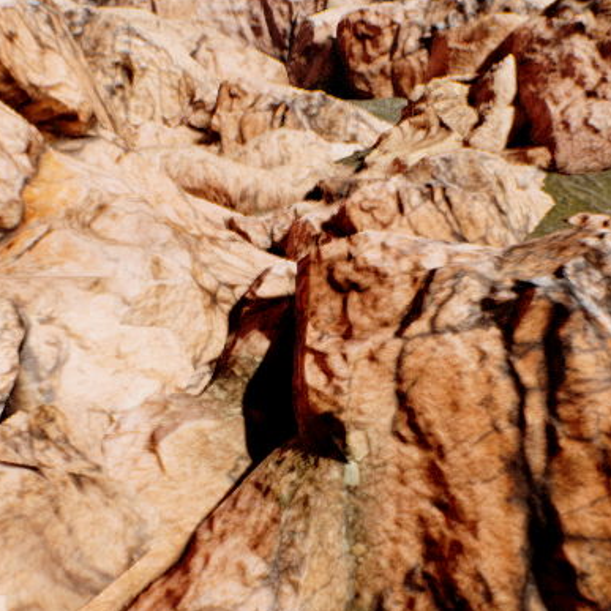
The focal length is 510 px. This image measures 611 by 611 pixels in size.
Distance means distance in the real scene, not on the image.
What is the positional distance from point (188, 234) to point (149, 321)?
15.8 ft

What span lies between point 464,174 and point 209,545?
1381 centimetres

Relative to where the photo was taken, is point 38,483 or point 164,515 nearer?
point 38,483

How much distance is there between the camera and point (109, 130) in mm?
21463

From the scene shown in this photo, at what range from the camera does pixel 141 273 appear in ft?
43.0

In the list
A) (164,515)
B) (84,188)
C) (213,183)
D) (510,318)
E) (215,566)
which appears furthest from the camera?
(213,183)

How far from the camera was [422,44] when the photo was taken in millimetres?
74729

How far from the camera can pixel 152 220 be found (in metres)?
15.0

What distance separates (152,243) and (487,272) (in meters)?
9.02

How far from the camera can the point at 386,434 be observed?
30.4ft

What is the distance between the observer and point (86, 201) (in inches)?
578

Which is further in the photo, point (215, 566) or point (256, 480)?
point (256, 480)

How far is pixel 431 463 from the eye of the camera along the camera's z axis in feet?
29.1

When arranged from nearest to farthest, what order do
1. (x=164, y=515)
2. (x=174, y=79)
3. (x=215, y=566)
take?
(x=215, y=566) < (x=164, y=515) < (x=174, y=79)

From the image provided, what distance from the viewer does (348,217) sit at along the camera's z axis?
668 inches

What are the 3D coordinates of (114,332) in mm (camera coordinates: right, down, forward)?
(-4517, 683, 12073)

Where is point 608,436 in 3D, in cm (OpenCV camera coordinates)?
(484, 210, 776)

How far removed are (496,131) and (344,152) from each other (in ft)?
24.7

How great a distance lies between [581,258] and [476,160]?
843cm

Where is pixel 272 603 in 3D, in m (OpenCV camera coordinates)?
(-0.56, 4.95, 7.84)

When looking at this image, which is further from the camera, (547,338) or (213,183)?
(213,183)

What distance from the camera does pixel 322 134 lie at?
4015cm

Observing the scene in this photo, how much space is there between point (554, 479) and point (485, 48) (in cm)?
2262
